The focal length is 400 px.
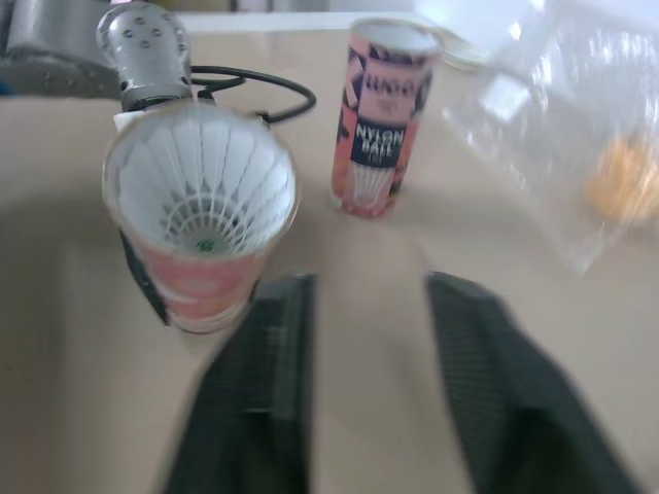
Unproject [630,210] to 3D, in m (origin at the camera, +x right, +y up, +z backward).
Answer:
(0.280, 0.034, -0.373)

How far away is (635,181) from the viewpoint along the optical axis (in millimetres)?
370

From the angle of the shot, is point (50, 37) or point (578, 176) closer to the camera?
point (50, 37)

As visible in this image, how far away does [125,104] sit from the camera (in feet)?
0.856

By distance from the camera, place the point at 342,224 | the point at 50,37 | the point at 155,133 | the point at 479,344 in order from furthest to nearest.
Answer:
the point at 342,224, the point at 50,37, the point at 155,133, the point at 479,344

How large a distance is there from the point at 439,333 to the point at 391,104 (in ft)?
0.797

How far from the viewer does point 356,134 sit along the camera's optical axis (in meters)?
0.326

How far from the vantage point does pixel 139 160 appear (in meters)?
0.173

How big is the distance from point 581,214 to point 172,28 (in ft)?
1.312

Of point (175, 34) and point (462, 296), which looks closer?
point (462, 296)

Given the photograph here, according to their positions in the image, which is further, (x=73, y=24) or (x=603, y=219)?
(x=603, y=219)

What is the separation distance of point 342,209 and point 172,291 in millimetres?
195

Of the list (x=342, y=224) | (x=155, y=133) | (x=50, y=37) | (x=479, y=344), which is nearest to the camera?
(x=479, y=344)

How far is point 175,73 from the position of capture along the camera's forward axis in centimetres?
26.6

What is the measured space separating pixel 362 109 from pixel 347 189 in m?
0.073

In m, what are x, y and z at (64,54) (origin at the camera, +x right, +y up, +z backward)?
(-0.177, 0.129, -0.269)

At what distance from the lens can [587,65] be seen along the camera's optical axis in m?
0.436

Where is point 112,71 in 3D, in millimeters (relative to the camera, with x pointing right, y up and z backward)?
(-151, 122, -279)

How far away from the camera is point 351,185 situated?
0.356m

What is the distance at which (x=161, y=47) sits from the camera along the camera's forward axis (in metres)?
0.268

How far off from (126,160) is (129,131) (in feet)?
0.040

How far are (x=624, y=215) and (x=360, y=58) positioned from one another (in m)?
0.288

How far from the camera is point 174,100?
0.260m
